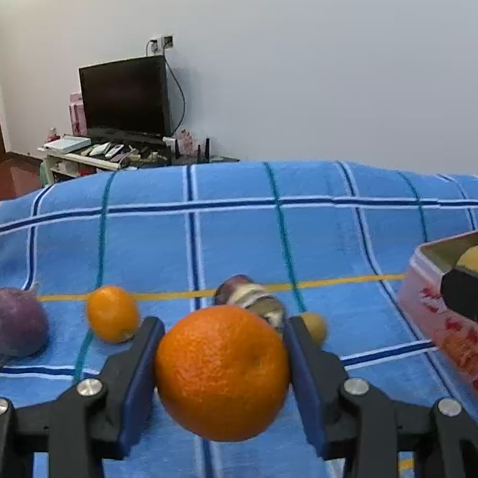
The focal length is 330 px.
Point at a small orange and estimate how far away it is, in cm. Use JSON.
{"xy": [112, 313], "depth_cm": 20.1}
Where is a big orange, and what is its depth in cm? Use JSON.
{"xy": [223, 373], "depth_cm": 8.8}
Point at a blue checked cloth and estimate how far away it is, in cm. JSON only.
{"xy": [233, 220], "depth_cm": 28.2}
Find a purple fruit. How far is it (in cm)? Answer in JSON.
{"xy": [14, 324], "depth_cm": 17.2}
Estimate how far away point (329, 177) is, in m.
0.306
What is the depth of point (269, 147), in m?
1.468
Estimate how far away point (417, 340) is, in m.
0.200
